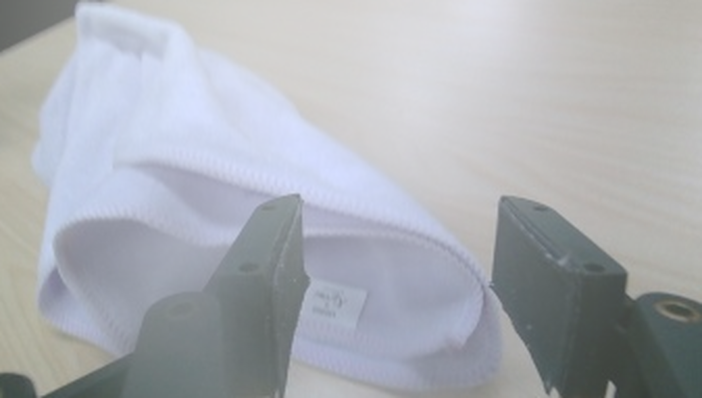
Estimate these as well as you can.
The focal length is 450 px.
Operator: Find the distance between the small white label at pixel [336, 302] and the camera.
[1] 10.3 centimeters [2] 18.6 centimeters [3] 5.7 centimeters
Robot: 2
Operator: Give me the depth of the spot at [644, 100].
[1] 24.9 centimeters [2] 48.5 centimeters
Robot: 1
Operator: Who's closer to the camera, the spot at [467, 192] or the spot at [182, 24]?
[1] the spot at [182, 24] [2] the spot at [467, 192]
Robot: 2
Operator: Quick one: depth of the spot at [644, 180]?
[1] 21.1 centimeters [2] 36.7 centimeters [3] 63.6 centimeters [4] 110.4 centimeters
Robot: 1
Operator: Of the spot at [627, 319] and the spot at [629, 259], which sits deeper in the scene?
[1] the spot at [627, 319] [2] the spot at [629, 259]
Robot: 2
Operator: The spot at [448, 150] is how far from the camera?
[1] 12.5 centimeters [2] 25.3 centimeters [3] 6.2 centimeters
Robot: 2
